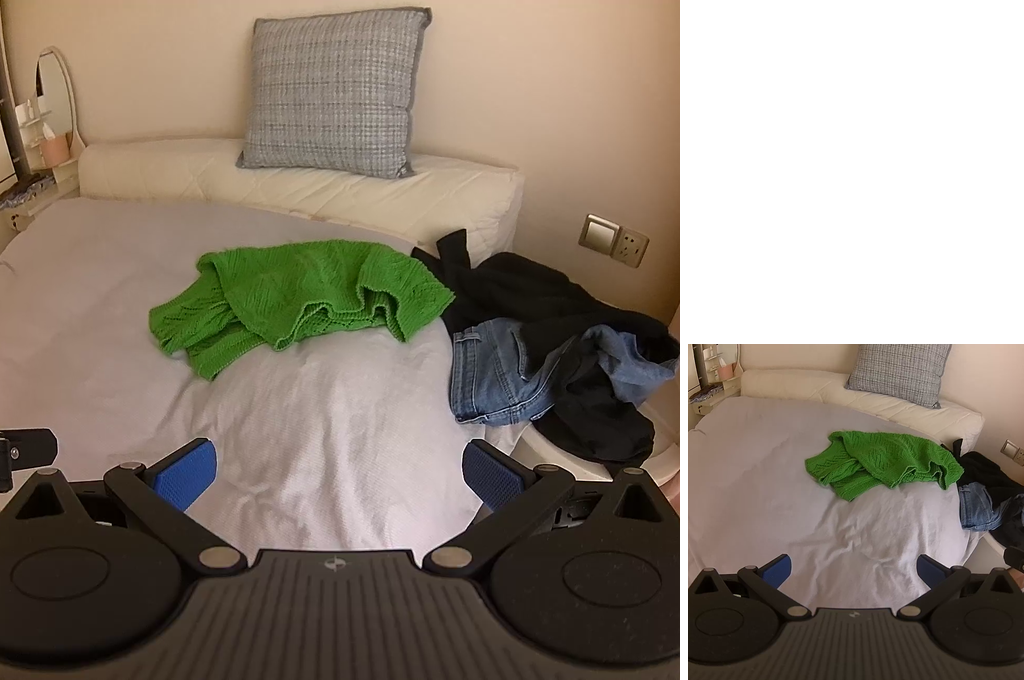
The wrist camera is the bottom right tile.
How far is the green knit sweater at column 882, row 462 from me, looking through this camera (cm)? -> Roughly 57.0 centimeters.
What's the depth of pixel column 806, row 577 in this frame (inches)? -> Roughly 17.9 inches.
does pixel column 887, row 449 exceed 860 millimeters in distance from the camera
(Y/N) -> N.
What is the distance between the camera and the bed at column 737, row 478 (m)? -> Roughly 0.528 meters.
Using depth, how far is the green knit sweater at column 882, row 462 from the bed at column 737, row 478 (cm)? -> Roughly 46.4 centimeters.
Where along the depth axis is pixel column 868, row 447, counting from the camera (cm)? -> Roughly 61.0 centimeters.
